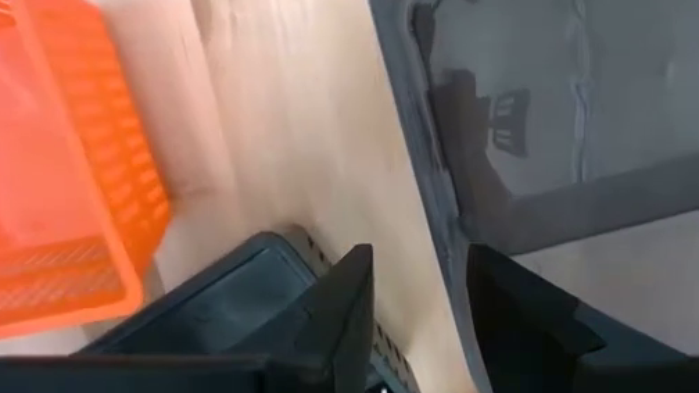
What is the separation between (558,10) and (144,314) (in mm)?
178

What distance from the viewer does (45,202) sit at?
0.200 meters

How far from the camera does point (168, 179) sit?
0.632 feet

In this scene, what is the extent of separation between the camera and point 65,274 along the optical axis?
0.174 metres

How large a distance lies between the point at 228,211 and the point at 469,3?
0.420 ft

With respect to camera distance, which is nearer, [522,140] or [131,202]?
[131,202]

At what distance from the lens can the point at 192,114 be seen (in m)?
0.183

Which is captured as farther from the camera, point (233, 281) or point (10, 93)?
point (10, 93)

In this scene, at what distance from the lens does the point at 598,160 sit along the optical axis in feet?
0.577

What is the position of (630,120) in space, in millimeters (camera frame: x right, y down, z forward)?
(112, -30, 170)

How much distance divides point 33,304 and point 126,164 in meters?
0.054

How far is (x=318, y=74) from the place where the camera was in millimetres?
174

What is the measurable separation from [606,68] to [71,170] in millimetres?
220

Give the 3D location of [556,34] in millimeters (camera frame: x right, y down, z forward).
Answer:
(79, -61, 162)

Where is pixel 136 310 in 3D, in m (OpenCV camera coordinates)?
(-0.065, 0.035, 0.143)

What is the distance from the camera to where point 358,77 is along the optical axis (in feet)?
0.569

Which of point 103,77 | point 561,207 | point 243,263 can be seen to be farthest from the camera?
point 561,207

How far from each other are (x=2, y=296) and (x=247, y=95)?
4.46 inches

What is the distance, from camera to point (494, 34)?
16.4 cm

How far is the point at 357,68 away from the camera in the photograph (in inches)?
6.79

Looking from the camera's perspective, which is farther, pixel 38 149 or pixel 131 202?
pixel 38 149

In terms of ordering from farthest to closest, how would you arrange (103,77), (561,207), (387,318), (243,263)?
(387,318)
(561,207)
(103,77)
(243,263)

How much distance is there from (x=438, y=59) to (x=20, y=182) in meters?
0.181
